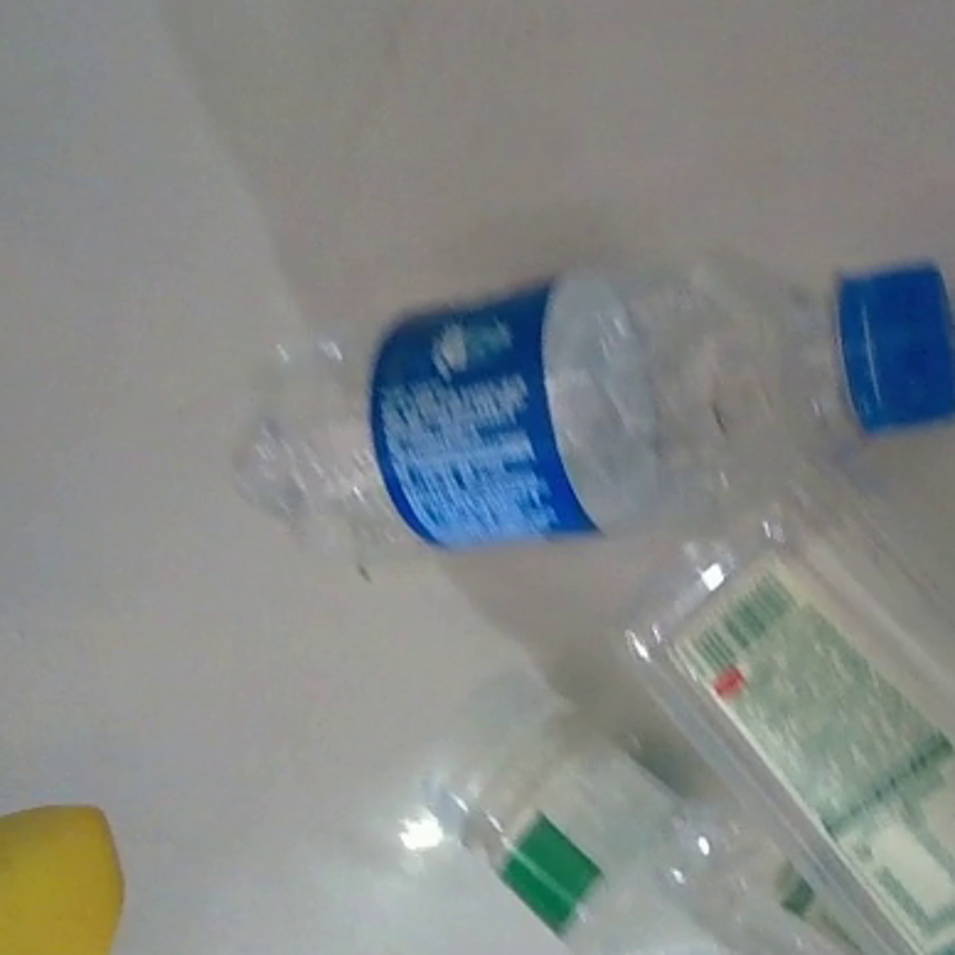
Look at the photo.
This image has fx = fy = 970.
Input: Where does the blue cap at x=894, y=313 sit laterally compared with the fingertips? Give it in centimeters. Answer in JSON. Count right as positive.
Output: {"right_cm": 5.3}
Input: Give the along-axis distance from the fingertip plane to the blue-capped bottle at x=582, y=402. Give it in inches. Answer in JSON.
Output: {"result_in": 4.1}
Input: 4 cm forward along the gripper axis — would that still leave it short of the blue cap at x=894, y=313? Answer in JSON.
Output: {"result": true}
